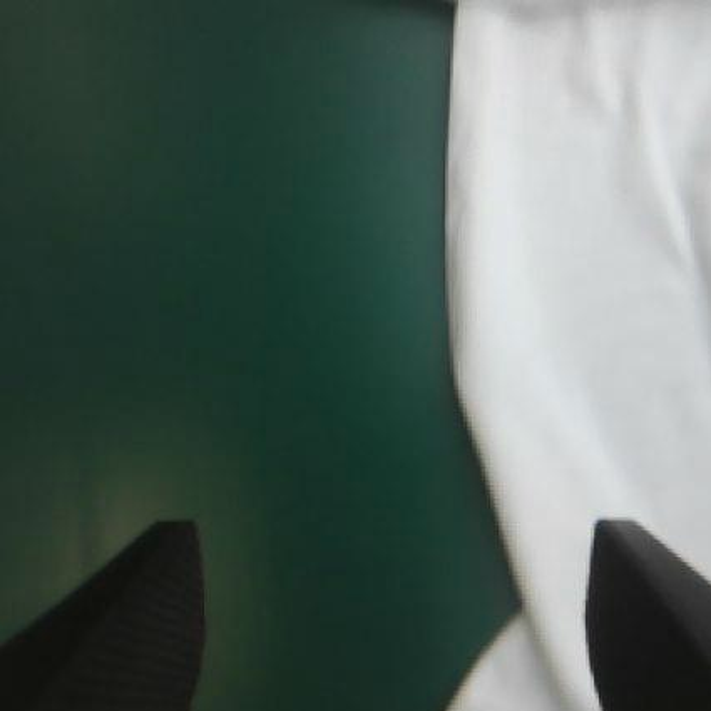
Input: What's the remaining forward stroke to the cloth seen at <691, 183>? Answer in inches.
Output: 7.8 in more.
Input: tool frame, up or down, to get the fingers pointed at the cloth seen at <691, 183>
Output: Go up.
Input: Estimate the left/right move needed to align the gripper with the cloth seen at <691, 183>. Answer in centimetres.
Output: 10.6 cm to the right, approximately.
